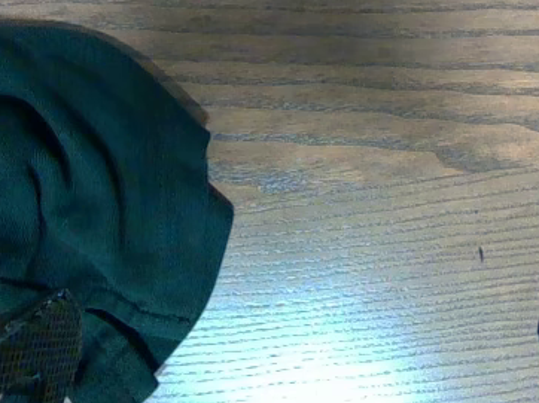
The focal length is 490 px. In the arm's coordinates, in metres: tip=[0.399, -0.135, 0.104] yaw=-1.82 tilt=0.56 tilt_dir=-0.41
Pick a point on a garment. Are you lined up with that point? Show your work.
Garment: at (14, 156)
Spot straight below the gripper: (271, 245)
Offset right in the picture ≈ -0.095 m
Offset up in the picture ≈ 0.035 m
Picture right, in the arm's axes = (cos(yaw), sin(yaw)) = (cos(-1.82), sin(-1.82)) = (-0.247, -0.969)
Picture up, in the arm's axes = (-sin(yaw), cos(yaw)) = (0.969, -0.247)
Move = offset right · picture right + offset up · picture up = -0.095 · (-0.247, -0.969) + 0.035 · (0.969, -0.247) = (0.057, 0.083) m
Target = tip + move = (0.399, -0.135) + (0.057, 0.083) = (0.456, -0.052) m
Distance to move = √(0.057² + 0.083²) = 0.101 m
Lined up (within 0.02 m)? 0.101 ≥ 0.02, so no
